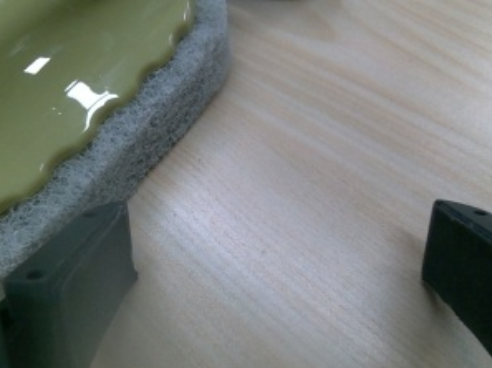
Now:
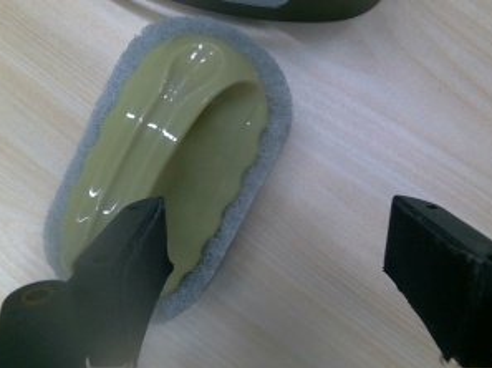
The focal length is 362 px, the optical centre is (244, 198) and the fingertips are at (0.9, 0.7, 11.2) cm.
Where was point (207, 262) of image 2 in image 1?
[53, 192]
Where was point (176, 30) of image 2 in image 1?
out of view
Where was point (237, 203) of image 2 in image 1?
[125, 110]
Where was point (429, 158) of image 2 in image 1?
[410, 124]
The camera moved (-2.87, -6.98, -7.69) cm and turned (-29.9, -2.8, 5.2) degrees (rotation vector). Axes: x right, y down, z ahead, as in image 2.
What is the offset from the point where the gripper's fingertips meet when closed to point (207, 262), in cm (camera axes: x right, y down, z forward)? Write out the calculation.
Same point in image 1: (53, 192)
Lens distortion: small
With the camera's turn undone = (53, 192) rotated by (29.9, 2.8, -5.2) degrees = (40, 6)
Disparity in y = 6 - 262 = -256 px
Pixels from centre = 6 - 198 = -192 px
Depth = (focal length × move down - pixels from centre × move ahead) / disparity = (362 × (-6.98) - (-192) × (-7.69)) / (-256) = (-2526.76 - 1476.48) / (-256) = -4003.24 / (-256) = 15.6 cm
Right of the camera = (x - centre x) × depth / focal length = (207 - 244) × 15.6 / 362 = -1.6 cm
Down from the camera = (y - centre y) × depth / focal length = (262 - 198) × 15.6 / 362 = 2.8 cm
From the fingertips = (right, down, depth) - fingertips = (-1.6, 2.8, 15.6) - (0.9, 0.7, 11.2) = (-2.5, 2.1, 4.4) cm
Between the fingers? no
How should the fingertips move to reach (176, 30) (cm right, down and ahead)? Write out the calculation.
Same point in image 1: out of view, so can't triangulate
Estimated depth ≈ 14.8 cm
Right of the camera = (x - centre x) × depth / focal length = (176 - 244) × 14.8 / 362 = -2.8 cm
Down from the camera = (y - centre y) × depth / focal length = (30 - 198) × 14.8 / 362 = -6.9 cm
From the fingertips = (right, down, depth) - fingertips = (-2.8, -6.9, 14.8) - (0.9, 0.7, 11.2) = (-3.7, -7.6, 3.6) cm
Between the fingers? no
